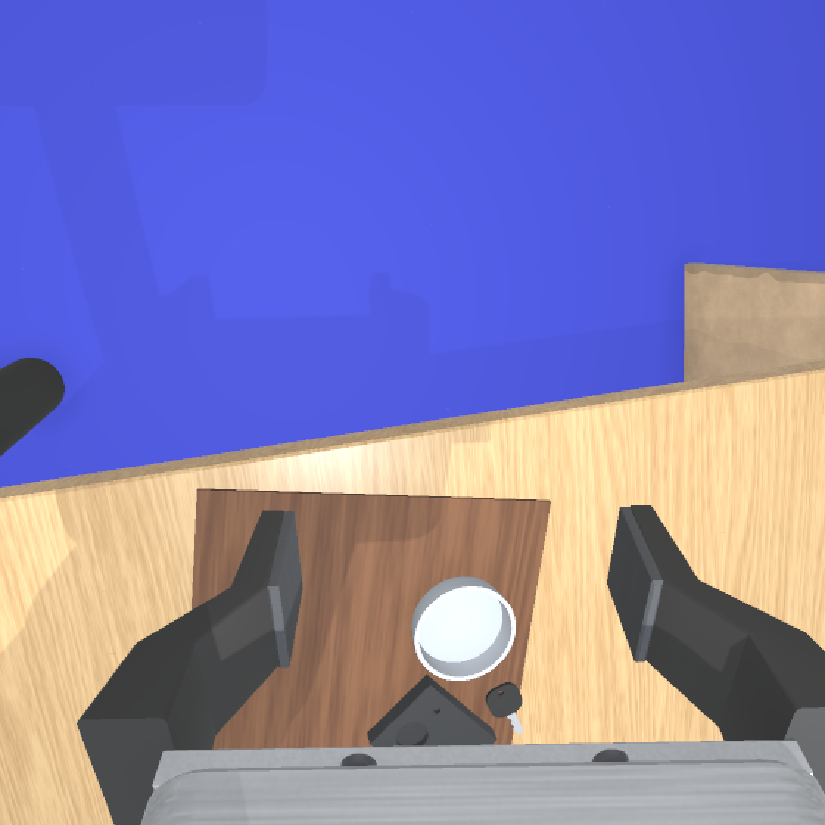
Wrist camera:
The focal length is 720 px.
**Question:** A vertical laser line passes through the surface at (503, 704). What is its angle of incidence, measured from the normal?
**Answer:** 0°

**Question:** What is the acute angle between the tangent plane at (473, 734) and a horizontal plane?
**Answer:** 1°

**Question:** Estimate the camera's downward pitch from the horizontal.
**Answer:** 72°

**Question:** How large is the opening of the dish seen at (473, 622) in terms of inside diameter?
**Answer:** 6.7 centimeters

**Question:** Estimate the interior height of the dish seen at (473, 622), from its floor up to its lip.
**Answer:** 1.6 centimeters

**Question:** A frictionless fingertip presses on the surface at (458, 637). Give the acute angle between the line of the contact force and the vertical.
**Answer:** 0°

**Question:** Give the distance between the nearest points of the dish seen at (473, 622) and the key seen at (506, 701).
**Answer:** 3.0 centimeters

